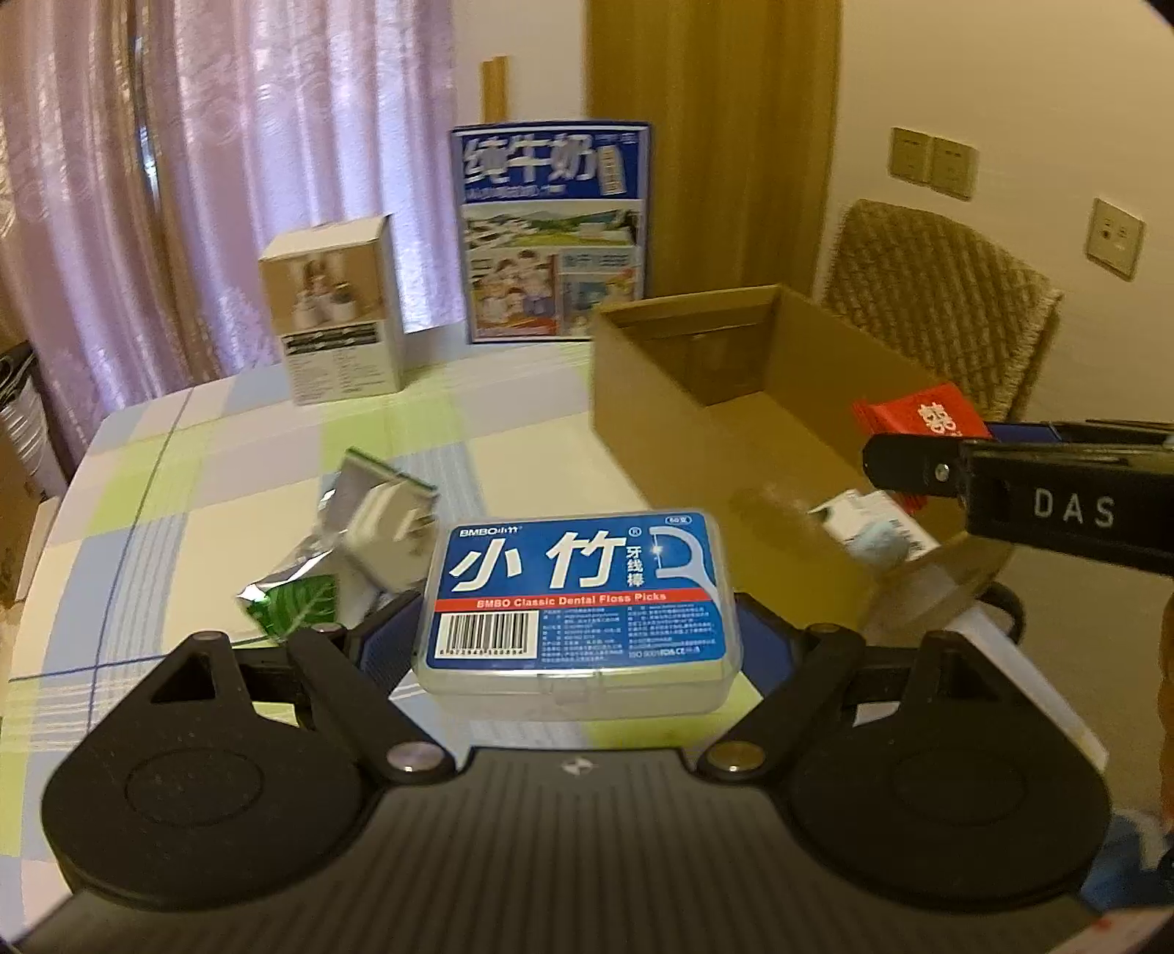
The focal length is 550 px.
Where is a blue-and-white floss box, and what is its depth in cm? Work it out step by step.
Location: (575, 610)
Edges: (420, 625), (736, 610)
Size in the image = √((736 - 420)² + (625 - 610)²) = 316 px
Actual size ≈ 7.8 cm
Distance from the camera = focal length · actual size / size in the image = 550 · 7.8 / 316 = 13.6 cm
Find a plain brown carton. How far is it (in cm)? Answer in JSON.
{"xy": [734, 382], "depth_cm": 55.7}
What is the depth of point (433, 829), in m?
0.047
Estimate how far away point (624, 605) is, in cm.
13.0
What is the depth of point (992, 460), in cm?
10.3
